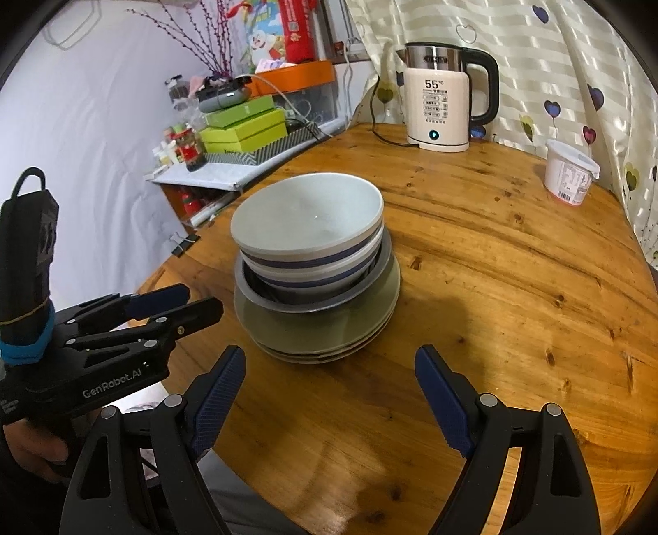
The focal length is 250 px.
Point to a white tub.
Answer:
(569, 173)

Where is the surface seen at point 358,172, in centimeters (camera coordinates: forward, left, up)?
(41.0, -5.3, 18.7)

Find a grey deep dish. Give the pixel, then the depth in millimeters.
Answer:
[255, 294], 177 millimeters

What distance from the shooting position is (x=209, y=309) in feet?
0.498

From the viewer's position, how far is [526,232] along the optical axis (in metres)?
0.252

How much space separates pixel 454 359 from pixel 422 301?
64mm

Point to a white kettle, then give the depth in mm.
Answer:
(440, 103), 359 mm

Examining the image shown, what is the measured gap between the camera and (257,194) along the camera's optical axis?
20.2cm

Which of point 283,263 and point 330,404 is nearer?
point 283,263

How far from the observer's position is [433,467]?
129mm

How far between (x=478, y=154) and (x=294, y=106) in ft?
1.667

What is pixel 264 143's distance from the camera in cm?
55.3

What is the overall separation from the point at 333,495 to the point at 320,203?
0.229m

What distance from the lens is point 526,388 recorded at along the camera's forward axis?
0.144 m

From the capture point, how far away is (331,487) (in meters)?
0.133

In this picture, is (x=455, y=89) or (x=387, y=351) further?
(x=455, y=89)

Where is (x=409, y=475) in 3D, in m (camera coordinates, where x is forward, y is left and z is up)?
(0.129, -0.056, -0.134)

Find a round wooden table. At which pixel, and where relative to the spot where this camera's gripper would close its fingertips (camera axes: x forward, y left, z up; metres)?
[513,288], offset (0.078, -0.187, 0.028)

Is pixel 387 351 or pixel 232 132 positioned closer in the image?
pixel 387 351

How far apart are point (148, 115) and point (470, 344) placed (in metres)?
1.268

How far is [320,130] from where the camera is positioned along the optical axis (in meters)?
0.641
